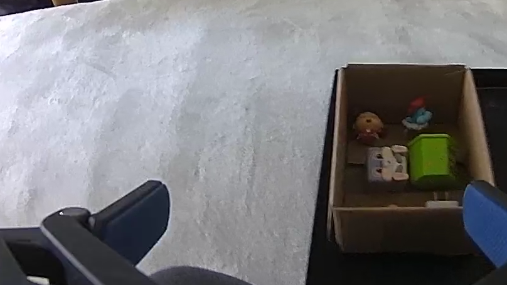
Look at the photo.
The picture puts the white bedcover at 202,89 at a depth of 69.3 cm.
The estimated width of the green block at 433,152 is 5.2 cm.
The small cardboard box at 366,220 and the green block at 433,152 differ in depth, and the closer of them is the small cardboard box.
